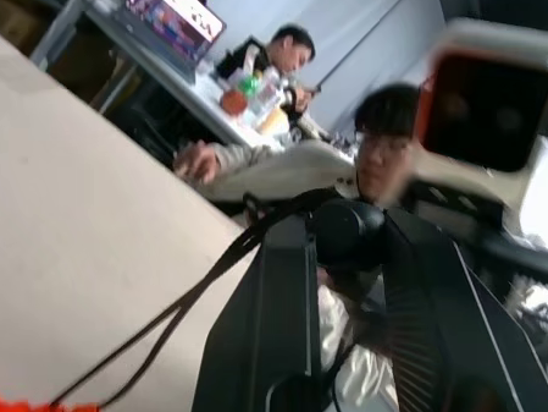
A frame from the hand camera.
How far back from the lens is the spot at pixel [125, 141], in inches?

Approximately 24.6 in.

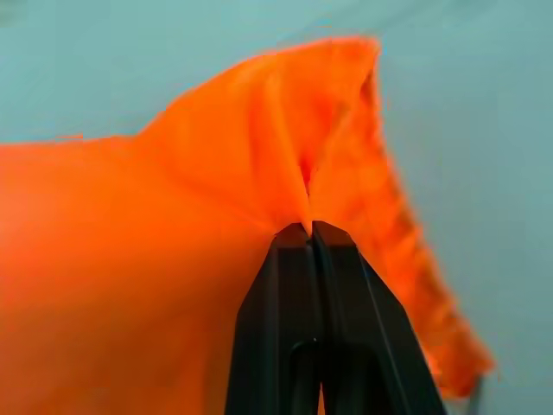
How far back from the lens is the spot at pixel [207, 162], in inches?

Approximately 4.6 in.

